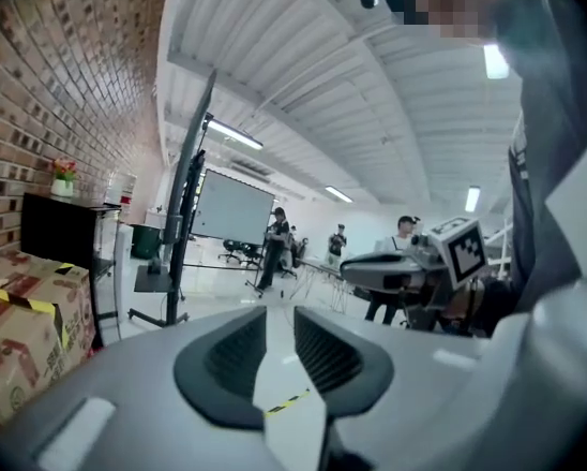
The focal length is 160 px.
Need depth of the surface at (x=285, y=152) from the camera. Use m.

About 3.392 m.

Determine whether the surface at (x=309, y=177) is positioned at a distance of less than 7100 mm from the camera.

yes

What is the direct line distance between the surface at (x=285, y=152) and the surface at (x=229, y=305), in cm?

My estimate is 322.1 cm.

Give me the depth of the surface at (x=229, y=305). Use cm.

I'd say 200.9 cm.

